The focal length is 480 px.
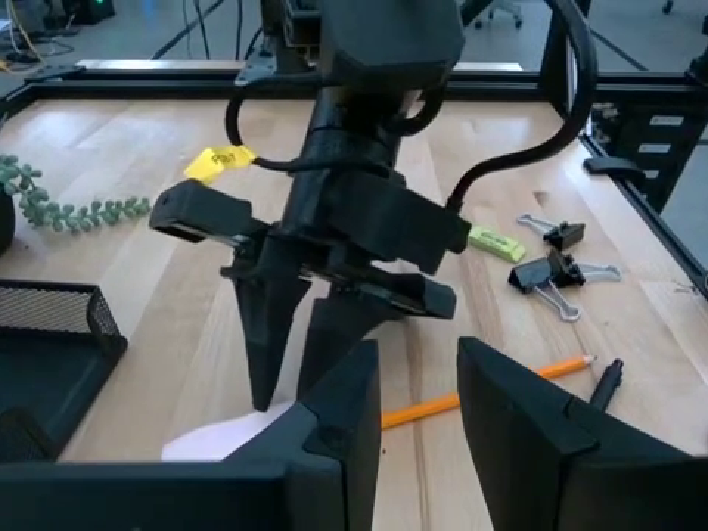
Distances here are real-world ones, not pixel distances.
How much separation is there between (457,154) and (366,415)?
49.8 centimetres

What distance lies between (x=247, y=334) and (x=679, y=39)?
4.229 m

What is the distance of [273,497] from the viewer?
0.035 meters

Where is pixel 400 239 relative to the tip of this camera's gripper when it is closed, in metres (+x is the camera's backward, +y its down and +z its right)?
(-0.121, -0.033, 0.009)

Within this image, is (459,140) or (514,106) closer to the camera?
(459,140)

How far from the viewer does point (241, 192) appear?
476 millimetres

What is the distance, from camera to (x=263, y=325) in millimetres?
253

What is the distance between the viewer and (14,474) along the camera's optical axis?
0.036 m

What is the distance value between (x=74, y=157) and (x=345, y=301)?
1.445 feet

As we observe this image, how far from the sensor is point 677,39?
332.7 cm

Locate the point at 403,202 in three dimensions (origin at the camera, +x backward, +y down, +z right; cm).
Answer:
(-22.5, -2.9, 2.3)

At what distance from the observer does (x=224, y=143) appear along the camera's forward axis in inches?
22.03

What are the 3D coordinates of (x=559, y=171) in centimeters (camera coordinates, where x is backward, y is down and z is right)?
(-50.4, -10.0, 22.1)

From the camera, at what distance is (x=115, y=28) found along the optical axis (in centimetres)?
410.1

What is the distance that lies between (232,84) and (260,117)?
8.9cm

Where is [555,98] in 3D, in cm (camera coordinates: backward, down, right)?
(-64.4, -22.9, 27.6)

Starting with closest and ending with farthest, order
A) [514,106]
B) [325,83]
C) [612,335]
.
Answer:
1. [325,83]
2. [612,335]
3. [514,106]

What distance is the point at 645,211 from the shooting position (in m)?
0.442

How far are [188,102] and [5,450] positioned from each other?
21.31 inches

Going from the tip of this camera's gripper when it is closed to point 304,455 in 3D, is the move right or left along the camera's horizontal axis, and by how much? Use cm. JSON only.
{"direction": "left", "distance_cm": 2.0}

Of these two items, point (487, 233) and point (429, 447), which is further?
point (487, 233)

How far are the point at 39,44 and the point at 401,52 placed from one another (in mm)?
4548

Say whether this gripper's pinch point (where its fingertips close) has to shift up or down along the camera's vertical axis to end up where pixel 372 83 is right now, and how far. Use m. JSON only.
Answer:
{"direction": "up", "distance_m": 0.099}

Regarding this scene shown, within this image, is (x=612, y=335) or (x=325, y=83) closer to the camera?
(x=325, y=83)

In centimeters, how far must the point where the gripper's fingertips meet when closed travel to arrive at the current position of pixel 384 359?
20.5

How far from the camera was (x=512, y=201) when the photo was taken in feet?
1.506

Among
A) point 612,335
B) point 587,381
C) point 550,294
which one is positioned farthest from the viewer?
point 550,294
